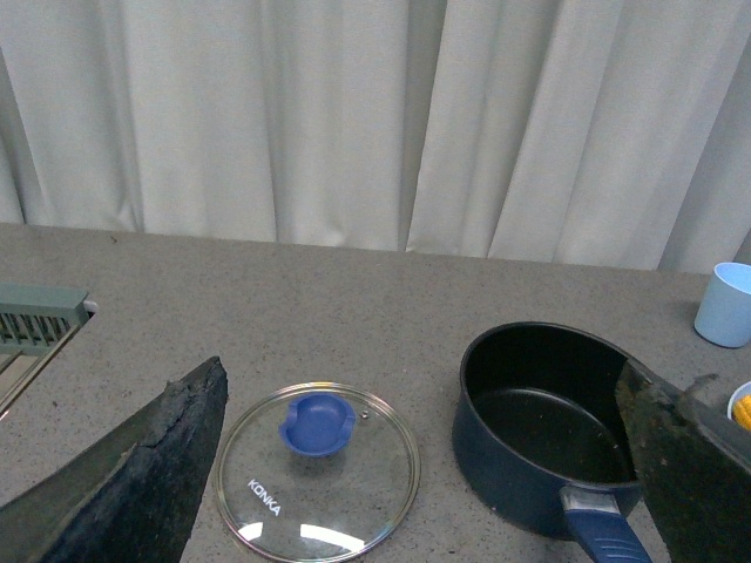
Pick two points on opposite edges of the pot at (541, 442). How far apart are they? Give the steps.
Real span: about 17.7 cm
Opposite edges: (532, 322), (555, 537)
Apparent span = sqrt((555 - 532)^2 + (537 - 322)^2) = 216 px
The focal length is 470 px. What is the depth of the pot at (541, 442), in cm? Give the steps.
Distance = focal length * real span / apparent span = 470 * 17.7 / 216 = 38.5 cm
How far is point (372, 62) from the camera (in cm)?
56.5
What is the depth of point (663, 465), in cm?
8.4
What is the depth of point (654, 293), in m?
0.66
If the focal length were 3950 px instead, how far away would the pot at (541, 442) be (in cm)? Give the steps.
Distance = focal length * real span / apparent span = 3950 * 17.7 / 216 = 323.7 cm
